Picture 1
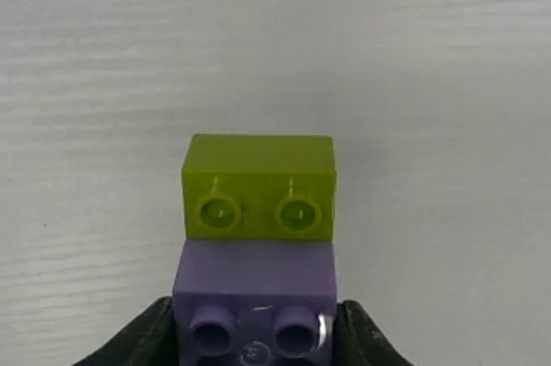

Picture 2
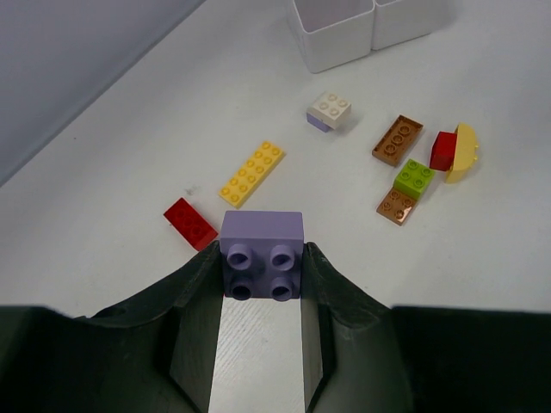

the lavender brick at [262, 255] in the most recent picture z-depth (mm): 125
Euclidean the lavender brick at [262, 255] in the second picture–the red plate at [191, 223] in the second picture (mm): 288
